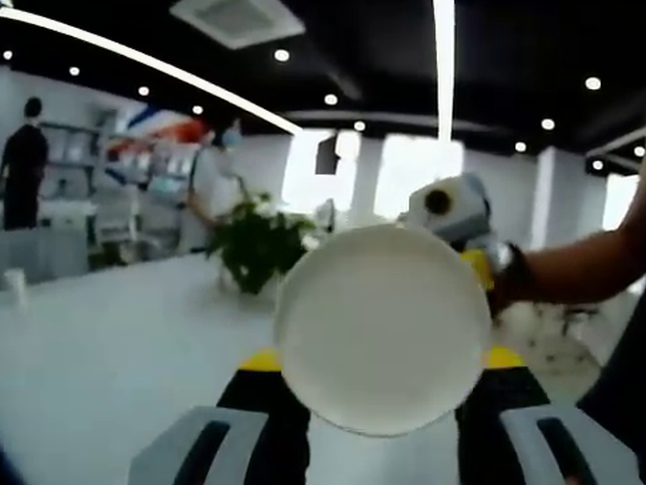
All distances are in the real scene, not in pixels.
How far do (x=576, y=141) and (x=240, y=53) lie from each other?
18.284ft

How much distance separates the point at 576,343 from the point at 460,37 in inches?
133.41

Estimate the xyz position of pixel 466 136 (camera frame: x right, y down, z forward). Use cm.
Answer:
(273.7, -206.1, 471.6)

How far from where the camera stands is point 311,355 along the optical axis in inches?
3.13

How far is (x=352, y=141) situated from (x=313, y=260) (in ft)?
19.70

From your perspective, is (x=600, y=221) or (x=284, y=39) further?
(x=600, y=221)

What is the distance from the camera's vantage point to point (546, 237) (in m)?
3.68

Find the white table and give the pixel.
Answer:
(92, 364)

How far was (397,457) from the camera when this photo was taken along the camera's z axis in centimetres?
32.0

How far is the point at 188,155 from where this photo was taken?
4.97m

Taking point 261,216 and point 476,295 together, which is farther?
point 261,216

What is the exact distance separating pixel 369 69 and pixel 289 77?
1.37m

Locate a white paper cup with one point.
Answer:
[382,327]

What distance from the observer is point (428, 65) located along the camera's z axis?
2.73 m

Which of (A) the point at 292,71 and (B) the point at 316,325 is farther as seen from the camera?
(A) the point at 292,71

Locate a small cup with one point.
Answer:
[12,284]

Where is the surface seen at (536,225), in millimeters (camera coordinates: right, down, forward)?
(3832, -256, 4094)

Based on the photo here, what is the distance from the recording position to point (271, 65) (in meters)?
3.48

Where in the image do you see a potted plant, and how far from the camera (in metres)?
(252, 247), 0.782 metres

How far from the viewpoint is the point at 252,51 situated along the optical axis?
3.05 meters

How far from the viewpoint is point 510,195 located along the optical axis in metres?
4.44
